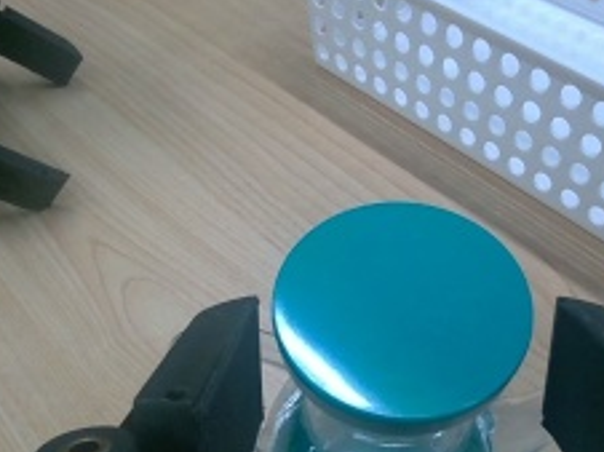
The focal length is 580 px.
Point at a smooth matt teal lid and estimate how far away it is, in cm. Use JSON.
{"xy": [399, 295], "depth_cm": 9.7}
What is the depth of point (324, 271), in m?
0.100
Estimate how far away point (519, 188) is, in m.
0.272
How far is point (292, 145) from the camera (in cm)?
29.3
